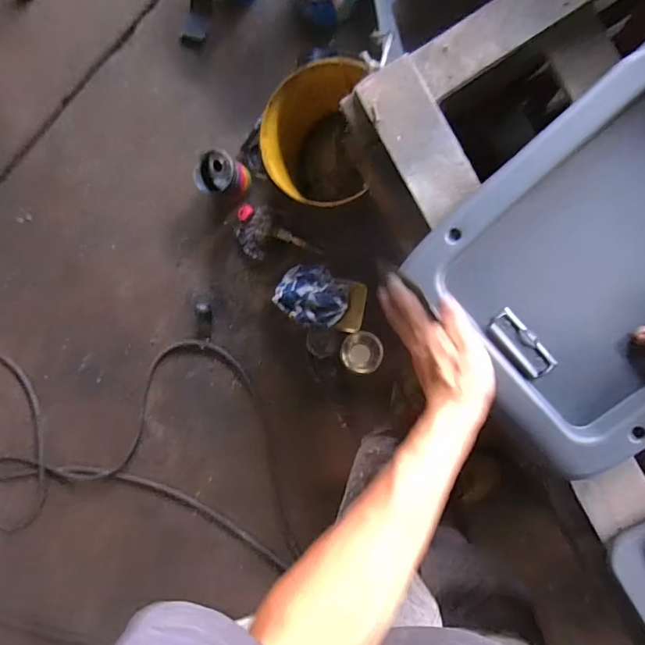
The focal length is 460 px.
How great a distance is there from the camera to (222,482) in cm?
129.3

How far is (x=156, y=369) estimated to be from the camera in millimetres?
1283

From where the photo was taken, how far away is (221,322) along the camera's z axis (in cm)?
124.4

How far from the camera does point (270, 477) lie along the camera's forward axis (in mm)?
1250

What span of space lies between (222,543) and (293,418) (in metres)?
0.444

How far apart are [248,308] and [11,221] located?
75.6 cm

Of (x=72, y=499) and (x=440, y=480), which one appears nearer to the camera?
(x=440, y=480)

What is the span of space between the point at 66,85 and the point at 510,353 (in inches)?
61.88

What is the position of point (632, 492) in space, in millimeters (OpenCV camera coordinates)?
(312, 171, 459)

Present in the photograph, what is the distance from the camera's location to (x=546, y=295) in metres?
0.475

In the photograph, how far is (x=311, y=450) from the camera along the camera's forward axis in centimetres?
118.8

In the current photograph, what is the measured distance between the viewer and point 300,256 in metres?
1.178

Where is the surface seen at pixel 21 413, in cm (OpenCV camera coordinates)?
(-93.7, 28.3, 142.0)

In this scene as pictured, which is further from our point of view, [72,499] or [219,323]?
[72,499]

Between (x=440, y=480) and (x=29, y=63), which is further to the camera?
(x=29, y=63)

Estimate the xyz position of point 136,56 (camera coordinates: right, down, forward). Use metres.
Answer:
(-0.496, -0.708, 1.215)

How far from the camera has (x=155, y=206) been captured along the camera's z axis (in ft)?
4.066

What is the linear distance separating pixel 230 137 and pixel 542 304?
99.8 cm

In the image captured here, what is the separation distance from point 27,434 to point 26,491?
0.555ft

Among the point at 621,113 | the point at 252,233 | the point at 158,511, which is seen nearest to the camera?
the point at 621,113

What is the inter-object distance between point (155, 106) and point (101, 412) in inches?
34.14

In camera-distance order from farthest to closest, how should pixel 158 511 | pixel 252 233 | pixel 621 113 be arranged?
1. pixel 158 511
2. pixel 252 233
3. pixel 621 113

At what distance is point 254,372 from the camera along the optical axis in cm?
124.1
